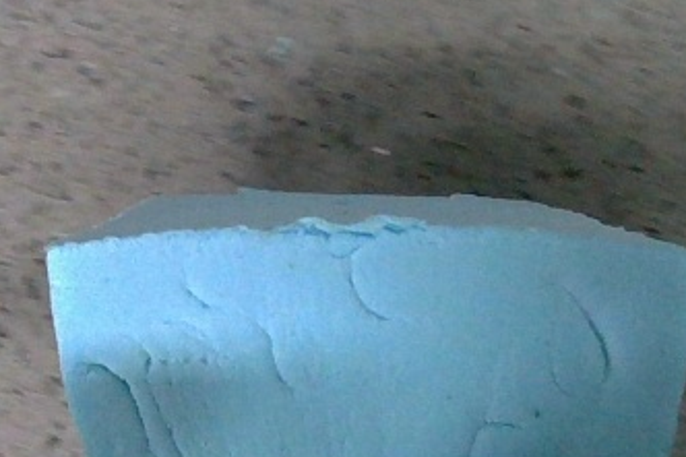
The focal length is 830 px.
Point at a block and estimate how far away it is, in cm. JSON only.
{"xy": [375, 422], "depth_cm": 7.1}
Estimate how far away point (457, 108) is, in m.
0.14
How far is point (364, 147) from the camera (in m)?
0.15
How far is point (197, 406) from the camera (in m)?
0.07
